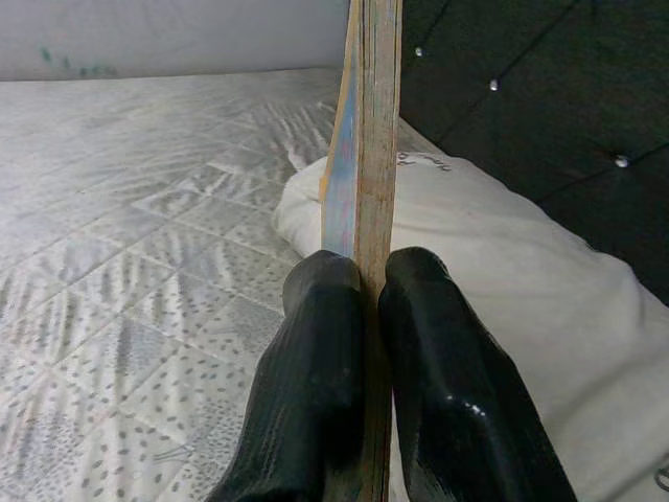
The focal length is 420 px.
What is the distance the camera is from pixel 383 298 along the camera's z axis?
0.09 m

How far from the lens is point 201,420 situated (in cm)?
42.4

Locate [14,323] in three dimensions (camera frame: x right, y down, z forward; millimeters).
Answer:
(-383, 90, 501)

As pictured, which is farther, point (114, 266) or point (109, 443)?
point (114, 266)

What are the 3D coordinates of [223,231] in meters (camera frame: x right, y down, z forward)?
(-0.179, -0.025, 0.667)

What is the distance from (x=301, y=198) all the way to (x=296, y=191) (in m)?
0.02

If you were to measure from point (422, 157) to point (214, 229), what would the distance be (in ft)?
1.11

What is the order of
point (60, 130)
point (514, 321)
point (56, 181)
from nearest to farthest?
point (514, 321) < point (56, 181) < point (60, 130)

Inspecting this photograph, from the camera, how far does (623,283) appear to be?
41.0cm

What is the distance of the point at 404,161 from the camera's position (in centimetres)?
59.5

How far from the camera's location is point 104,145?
2.812ft

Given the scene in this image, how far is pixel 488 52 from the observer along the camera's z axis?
0.76 metres

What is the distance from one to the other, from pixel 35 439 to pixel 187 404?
0.14m

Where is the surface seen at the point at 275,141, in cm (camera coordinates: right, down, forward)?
(-13.3, -23.0, 91.8)

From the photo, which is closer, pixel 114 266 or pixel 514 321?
pixel 514 321

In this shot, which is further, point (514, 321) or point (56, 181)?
point (56, 181)

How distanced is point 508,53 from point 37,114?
992 mm

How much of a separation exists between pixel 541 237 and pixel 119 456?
0.47 metres

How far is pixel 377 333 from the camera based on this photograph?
0.303ft

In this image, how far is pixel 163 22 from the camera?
3.701ft

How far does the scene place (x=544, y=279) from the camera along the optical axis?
39.5cm

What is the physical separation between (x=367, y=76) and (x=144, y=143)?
90.0 cm

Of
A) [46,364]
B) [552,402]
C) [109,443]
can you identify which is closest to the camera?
[552,402]
